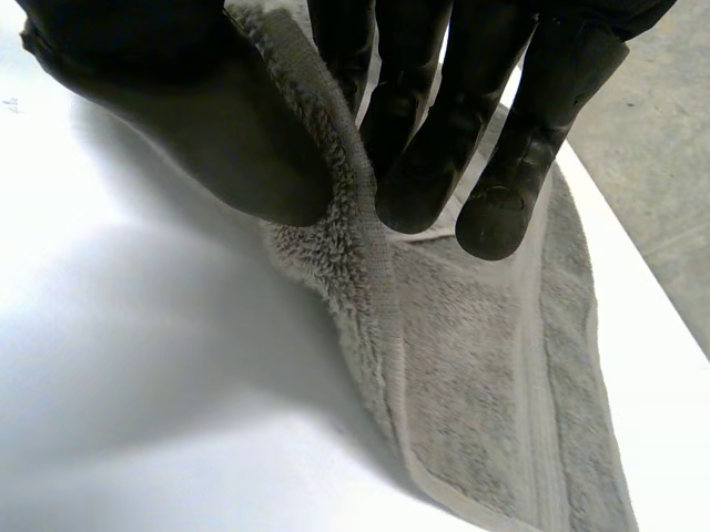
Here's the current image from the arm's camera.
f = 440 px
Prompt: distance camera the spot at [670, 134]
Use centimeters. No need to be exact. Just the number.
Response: 62

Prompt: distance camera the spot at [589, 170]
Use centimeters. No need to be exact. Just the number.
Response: 70

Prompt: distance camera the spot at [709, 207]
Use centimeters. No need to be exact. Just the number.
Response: 58

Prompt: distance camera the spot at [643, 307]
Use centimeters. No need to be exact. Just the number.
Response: 52

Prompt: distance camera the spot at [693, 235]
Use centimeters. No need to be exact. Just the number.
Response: 59

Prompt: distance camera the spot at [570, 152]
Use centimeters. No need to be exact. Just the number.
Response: 70

